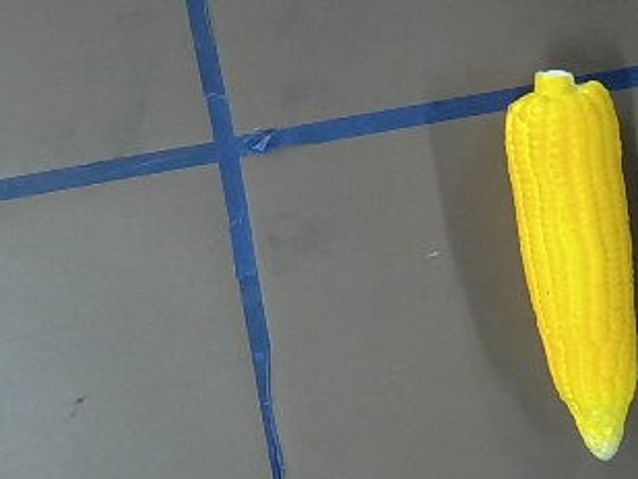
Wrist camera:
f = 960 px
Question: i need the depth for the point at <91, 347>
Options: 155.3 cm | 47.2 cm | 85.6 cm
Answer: 47.2 cm

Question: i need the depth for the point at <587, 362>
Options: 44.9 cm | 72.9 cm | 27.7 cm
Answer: 44.9 cm

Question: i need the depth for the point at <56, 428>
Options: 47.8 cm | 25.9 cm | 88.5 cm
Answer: 47.8 cm

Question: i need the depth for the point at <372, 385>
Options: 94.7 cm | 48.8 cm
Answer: 48.8 cm

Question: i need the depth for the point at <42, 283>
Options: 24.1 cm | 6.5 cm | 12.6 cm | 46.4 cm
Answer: 46.4 cm

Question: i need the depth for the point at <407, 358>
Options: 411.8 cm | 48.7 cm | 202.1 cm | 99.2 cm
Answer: 48.7 cm

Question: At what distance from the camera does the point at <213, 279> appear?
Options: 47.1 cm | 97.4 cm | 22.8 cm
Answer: 47.1 cm

